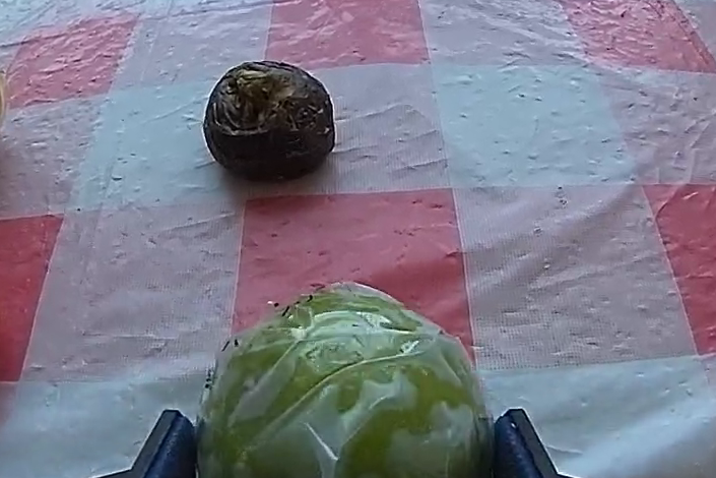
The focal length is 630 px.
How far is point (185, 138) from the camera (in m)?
0.19
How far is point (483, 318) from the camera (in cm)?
14.4
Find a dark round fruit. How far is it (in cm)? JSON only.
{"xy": [268, 115], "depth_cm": 16.1}
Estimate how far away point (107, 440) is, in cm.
13.1
